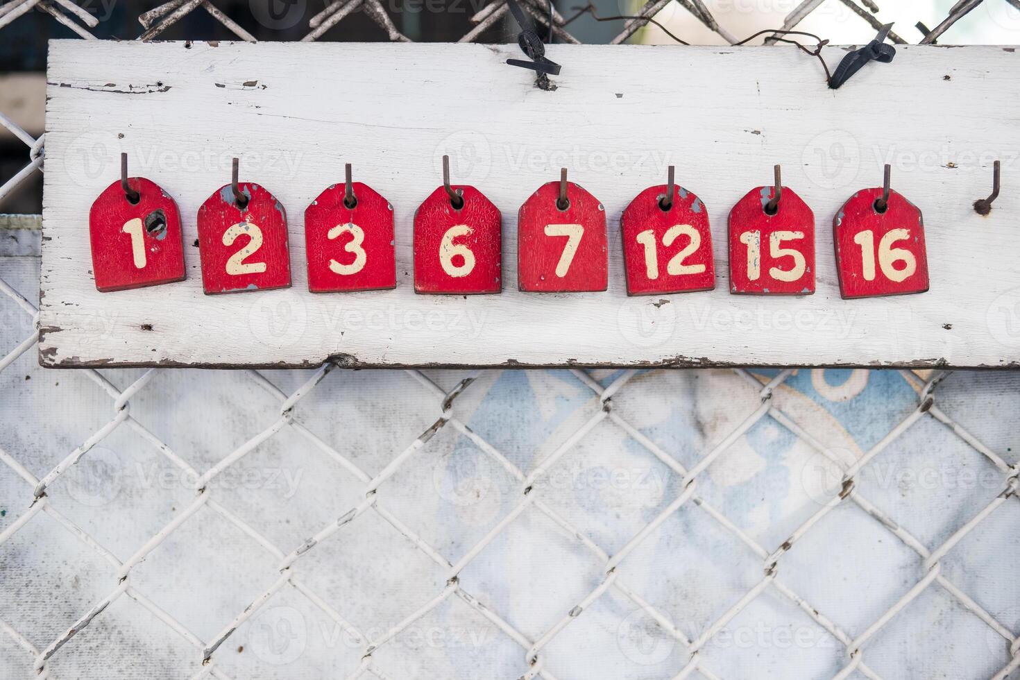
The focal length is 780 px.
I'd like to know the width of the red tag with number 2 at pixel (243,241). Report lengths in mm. around 40 mm
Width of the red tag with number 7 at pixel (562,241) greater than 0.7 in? yes
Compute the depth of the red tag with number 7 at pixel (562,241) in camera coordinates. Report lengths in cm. around 35.1 cm
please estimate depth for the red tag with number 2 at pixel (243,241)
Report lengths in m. around 0.358 m
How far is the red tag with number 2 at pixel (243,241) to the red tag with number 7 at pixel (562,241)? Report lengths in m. around 0.147 m
